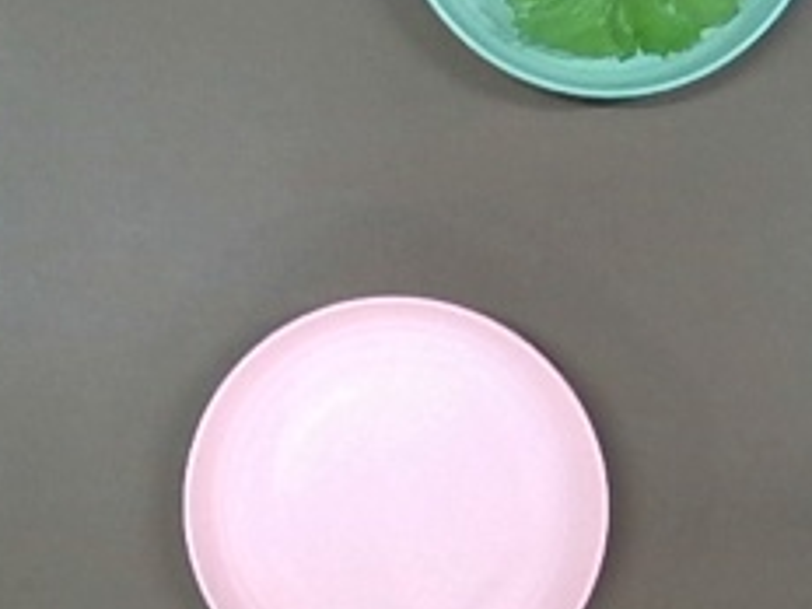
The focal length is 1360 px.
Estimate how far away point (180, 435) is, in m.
0.639
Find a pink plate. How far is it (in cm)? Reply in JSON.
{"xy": [393, 467], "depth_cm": 63.8}
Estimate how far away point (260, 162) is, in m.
0.627
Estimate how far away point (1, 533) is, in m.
0.642
